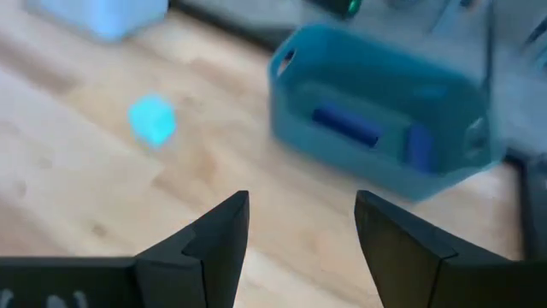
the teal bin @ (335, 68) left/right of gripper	right
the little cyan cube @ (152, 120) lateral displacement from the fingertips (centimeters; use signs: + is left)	12.4
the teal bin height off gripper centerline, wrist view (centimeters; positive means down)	-3.7
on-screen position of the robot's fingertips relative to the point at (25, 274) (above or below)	above
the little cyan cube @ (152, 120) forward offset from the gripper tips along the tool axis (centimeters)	15.0
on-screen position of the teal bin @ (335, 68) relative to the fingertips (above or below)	above
